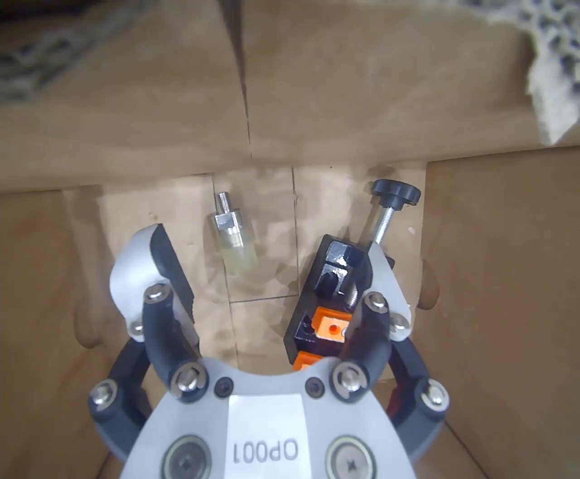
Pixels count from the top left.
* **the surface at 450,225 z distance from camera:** 161 mm
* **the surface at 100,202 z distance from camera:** 160 mm
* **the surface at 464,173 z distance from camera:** 143 mm
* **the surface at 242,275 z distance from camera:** 184 mm
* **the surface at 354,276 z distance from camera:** 165 mm
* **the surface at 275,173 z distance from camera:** 167 mm
